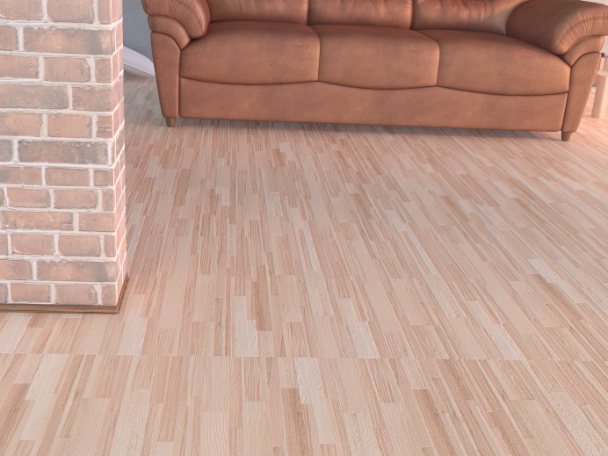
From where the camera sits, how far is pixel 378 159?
130 inches

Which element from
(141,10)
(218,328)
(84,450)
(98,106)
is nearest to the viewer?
(84,450)

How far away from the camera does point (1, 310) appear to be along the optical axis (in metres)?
1.80

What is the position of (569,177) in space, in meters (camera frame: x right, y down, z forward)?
(1.08, -0.20, 3.21)

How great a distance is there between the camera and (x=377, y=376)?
1644mm

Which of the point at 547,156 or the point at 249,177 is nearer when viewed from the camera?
the point at 249,177

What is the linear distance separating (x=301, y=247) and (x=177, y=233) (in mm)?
383

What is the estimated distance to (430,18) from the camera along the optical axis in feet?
13.5

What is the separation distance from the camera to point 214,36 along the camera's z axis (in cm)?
353

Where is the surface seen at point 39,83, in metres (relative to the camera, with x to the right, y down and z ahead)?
(-0.56, -0.31, 1.64)

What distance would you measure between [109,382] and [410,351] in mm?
661

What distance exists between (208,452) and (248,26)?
2.73 meters

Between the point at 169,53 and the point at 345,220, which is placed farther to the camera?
the point at 169,53

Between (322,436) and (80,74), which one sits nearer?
(322,436)

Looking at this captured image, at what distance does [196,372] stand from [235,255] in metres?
0.65

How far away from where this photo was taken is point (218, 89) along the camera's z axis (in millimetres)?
3576

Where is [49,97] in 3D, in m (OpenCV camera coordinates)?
(-0.54, -0.28, 1.65)

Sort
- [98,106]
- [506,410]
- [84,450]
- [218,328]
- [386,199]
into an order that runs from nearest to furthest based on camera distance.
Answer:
[84,450] < [506,410] < [98,106] < [218,328] < [386,199]

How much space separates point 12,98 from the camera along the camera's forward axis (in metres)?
1.64

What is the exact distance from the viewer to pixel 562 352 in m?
1.79

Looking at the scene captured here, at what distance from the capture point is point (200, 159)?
3.15 m

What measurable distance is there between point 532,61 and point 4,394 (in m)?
2.93

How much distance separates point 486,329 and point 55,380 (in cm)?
99
